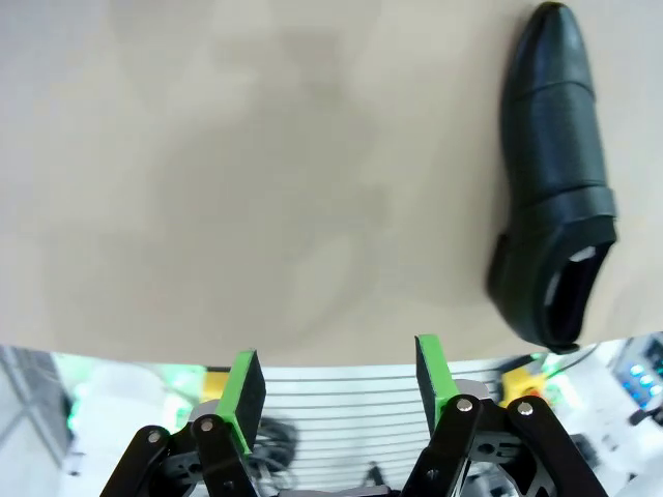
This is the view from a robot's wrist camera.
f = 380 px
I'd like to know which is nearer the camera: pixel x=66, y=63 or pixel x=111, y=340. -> Pixel x=66, y=63
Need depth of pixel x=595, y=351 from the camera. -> Approx. 61.5 centimetres
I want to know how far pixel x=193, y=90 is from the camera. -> Approx. 22.2 centimetres
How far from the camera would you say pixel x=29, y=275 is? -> Approx. 25.3 centimetres
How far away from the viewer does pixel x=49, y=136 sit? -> Approx. 21.1 centimetres
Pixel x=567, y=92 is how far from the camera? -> Approx. 21.4 centimetres
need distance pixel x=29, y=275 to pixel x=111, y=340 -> Approx. 9.7 centimetres
